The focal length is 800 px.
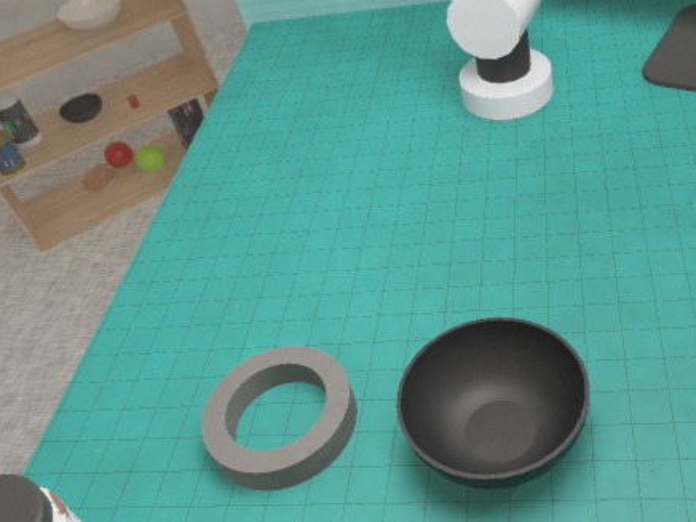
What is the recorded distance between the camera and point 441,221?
73.8 centimetres

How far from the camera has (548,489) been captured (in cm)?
52.2

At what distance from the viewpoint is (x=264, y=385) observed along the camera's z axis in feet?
2.10

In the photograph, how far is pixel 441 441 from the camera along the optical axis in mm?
558

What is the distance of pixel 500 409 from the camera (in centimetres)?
57.1

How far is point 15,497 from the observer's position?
1.516 feet

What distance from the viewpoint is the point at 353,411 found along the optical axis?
598 mm
